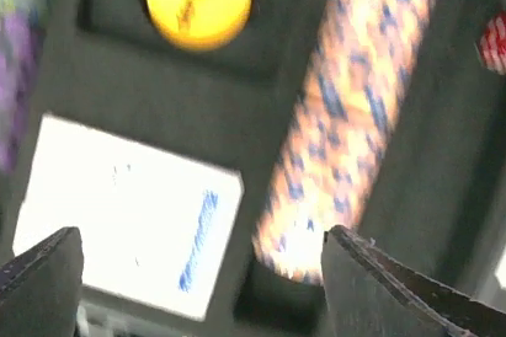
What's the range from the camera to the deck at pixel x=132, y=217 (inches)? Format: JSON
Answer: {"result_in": 9.3}
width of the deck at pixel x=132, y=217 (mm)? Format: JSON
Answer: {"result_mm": 93}
